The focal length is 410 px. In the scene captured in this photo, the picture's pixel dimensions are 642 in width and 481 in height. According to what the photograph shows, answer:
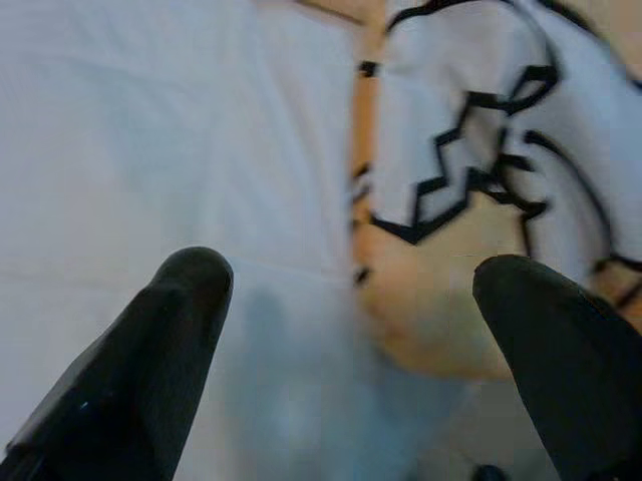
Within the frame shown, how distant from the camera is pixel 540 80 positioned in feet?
0.56

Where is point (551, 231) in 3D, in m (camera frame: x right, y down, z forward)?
(0.094, -0.004, 0.169)

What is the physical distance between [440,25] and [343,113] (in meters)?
0.06

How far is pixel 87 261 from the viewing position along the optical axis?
5.94 inches

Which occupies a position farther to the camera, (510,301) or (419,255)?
(419,255)

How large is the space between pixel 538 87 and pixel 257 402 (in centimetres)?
16.8

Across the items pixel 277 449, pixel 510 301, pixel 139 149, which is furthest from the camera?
pixel 139 149

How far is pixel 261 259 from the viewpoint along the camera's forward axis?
0.527ft

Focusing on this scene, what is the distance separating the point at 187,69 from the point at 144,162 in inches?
2.13

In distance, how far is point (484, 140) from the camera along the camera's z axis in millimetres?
168

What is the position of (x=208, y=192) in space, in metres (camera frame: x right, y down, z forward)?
(-0.049, -0.020, 0.168)

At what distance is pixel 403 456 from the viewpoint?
163 mm

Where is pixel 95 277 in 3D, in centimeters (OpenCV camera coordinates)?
(-8.5, 1.3, 14.9)

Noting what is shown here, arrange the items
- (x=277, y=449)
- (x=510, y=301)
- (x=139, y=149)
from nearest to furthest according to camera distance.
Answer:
(x=510, y=301) → (x=277, y=449) → (x=139, y=149)

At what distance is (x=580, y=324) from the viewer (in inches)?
2.73

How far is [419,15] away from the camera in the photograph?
18.5cm

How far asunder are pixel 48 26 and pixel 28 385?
0.17 metres

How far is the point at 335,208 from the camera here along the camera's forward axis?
0.17 m

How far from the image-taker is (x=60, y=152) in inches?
6.60

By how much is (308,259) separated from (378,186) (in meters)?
0.04

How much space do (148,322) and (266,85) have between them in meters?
0.15

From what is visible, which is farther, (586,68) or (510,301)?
(586,68)

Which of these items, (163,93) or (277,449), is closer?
(277,449)
